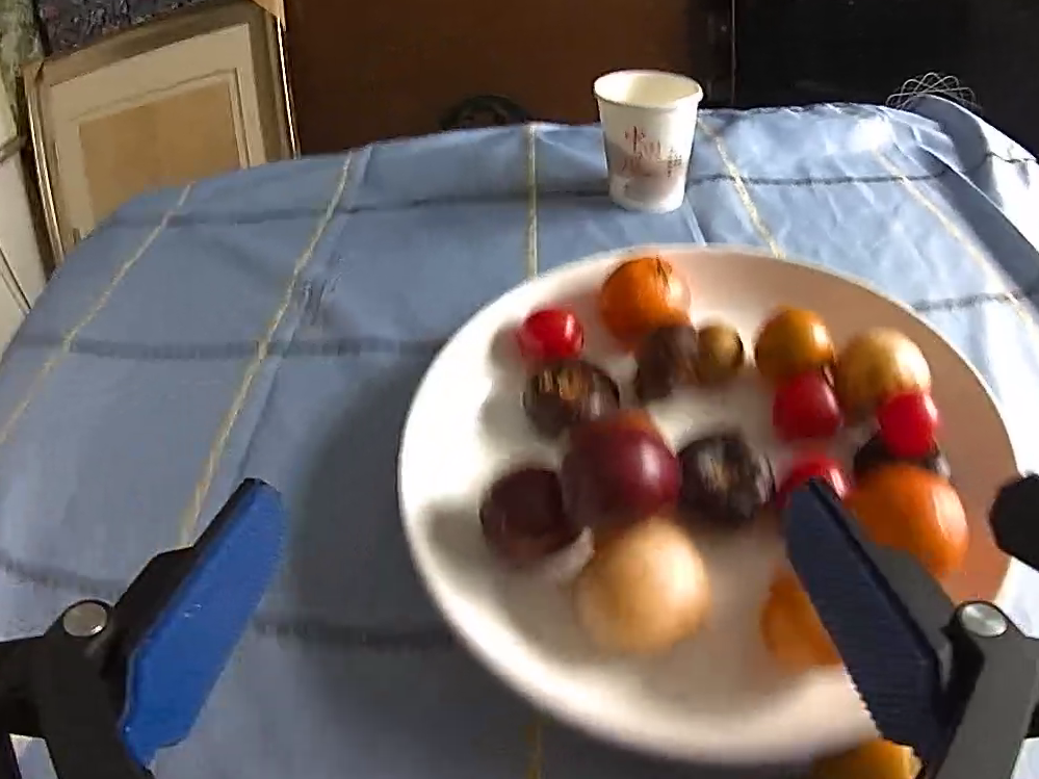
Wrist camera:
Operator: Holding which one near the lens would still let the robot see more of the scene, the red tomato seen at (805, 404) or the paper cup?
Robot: the red tomato
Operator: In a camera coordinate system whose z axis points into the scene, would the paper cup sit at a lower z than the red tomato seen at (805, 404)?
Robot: no
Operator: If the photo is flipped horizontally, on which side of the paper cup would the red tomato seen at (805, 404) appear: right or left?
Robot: left
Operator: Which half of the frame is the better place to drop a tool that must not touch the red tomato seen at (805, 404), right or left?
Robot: left
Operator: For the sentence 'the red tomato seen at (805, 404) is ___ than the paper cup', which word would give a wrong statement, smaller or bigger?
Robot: bigger
